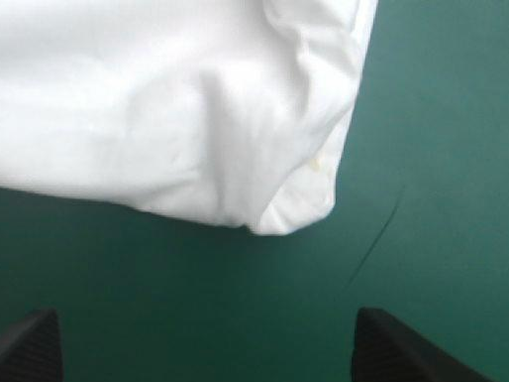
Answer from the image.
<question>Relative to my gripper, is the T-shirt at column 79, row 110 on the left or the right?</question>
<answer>Left</answer>
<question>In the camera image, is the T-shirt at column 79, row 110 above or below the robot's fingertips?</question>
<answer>Above</answer>
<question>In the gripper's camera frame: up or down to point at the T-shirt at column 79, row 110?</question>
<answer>Up</answer>
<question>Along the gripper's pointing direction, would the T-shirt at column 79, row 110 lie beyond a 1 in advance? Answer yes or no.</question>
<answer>Yes</answer>
